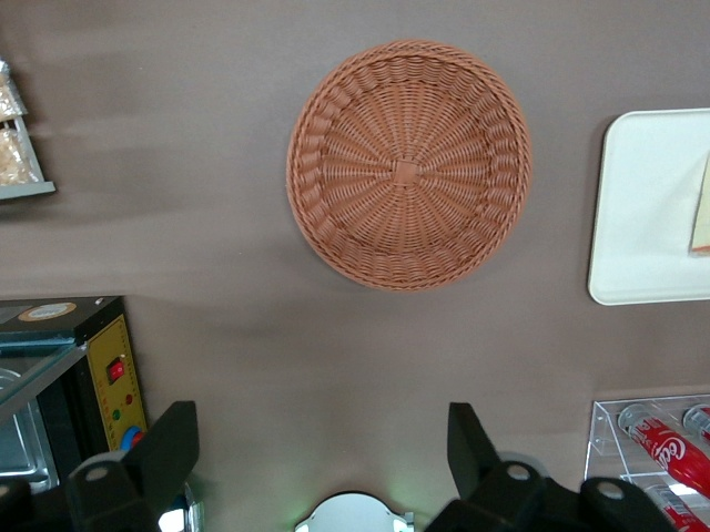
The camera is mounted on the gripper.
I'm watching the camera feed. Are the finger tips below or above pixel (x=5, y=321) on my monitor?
below

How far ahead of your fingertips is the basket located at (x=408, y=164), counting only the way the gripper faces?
about 419 millimeters

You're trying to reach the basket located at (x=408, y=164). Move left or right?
right

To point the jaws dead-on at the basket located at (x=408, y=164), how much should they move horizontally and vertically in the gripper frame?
right by 80 millimeters and up by 124 millimeters

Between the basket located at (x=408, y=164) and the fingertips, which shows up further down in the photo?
the fingertips

